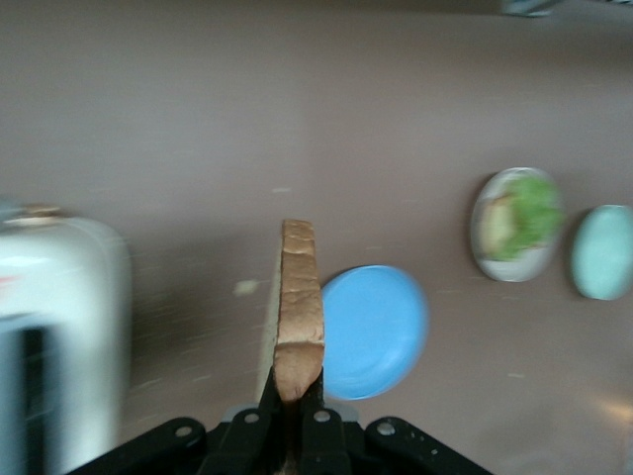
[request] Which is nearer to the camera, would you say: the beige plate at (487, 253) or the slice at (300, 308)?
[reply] Looks like the slice.
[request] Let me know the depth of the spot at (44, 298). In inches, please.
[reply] Maybe 10.1 inches.
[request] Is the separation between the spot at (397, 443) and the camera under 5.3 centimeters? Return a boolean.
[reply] false
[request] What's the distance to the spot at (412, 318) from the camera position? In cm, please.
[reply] Somewhere near 59.4 centimeters.
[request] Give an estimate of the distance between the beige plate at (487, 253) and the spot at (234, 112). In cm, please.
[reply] Close to 45.6 centimeters.
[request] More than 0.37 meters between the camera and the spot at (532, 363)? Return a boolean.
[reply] true
